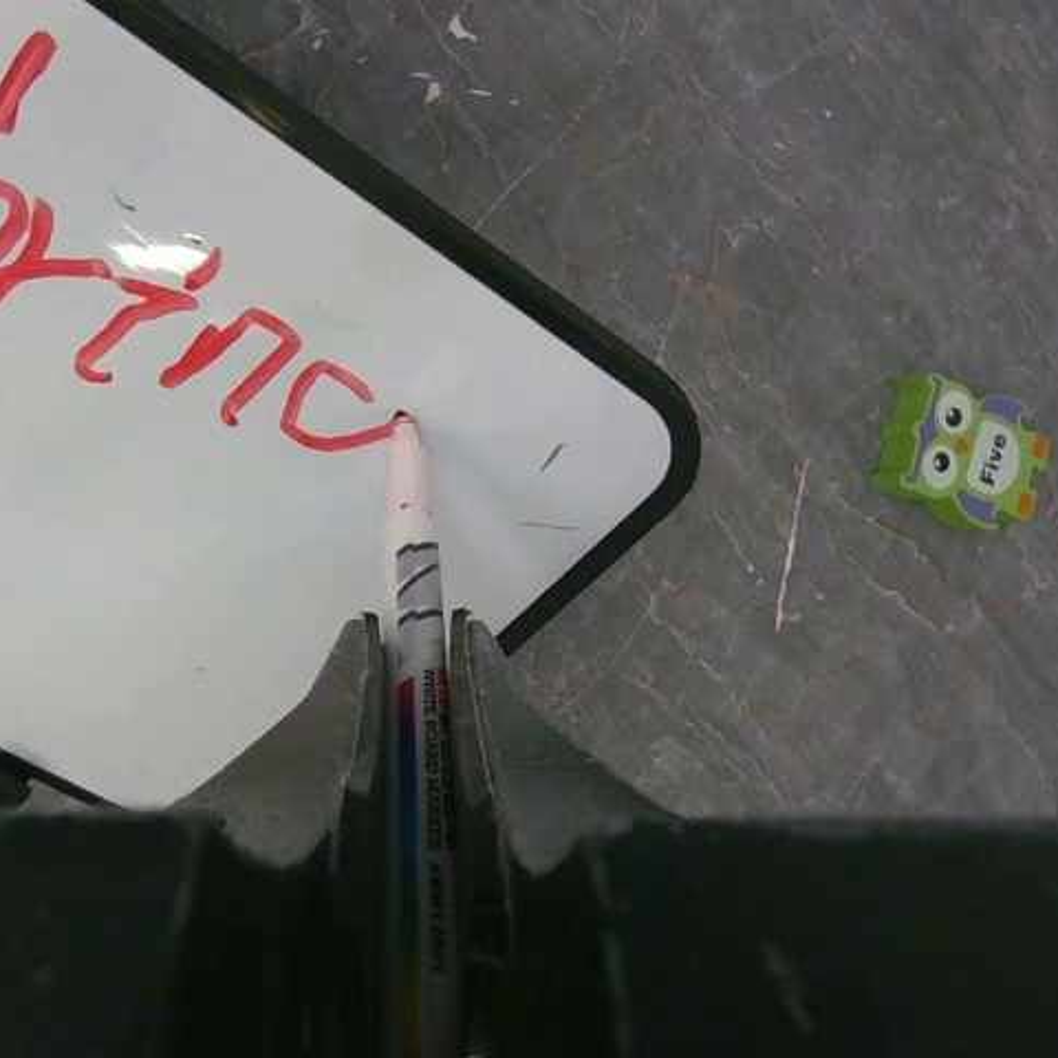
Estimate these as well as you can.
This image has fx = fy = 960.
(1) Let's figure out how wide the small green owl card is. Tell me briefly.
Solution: 66 mm or so.
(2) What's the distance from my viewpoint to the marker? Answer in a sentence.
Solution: I'd estimate 128 mm.
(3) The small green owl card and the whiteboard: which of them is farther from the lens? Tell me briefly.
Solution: The small green owl card.
